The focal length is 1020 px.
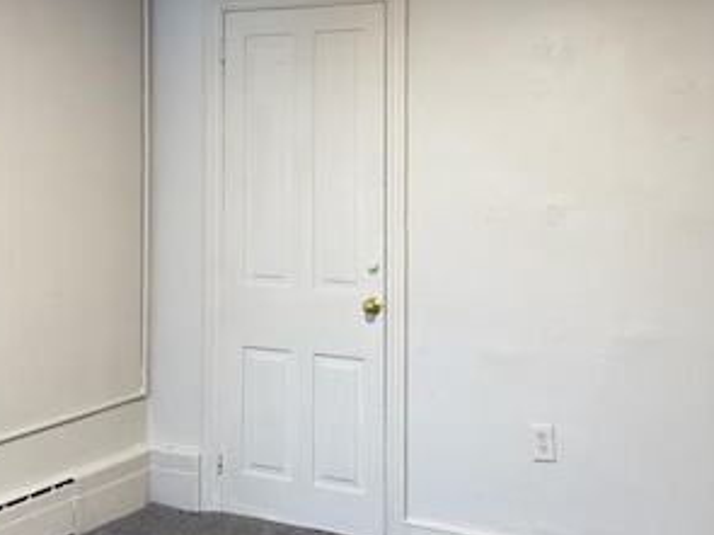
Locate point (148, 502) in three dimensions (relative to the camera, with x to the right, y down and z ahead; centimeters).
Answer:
(-87, 97, 441)

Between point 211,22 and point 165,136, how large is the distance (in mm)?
528

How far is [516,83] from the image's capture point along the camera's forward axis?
3547mm

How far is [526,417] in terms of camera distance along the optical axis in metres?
3.65

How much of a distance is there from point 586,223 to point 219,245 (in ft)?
5.06

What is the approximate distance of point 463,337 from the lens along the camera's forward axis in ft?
12.2

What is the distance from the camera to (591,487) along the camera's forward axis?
11.6ft

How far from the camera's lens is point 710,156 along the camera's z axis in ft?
10.7

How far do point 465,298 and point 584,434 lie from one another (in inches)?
24.1

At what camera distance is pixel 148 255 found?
172 inches

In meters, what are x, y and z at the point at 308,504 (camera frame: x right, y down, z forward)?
(-0.19, 0.92, 4.12)

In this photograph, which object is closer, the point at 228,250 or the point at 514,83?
the point at 514,83

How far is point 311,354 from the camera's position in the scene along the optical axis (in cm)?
407

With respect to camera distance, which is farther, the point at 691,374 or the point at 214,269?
the point at 214,269

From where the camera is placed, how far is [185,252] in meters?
4.30

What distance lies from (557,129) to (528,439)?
1086 mm

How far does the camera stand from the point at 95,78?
4.01m

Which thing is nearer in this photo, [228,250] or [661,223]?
[661,223]

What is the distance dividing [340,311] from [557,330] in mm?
870

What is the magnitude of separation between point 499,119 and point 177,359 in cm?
174

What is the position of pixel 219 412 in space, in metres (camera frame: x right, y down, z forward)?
(-0.57, 0.59, 4.28)
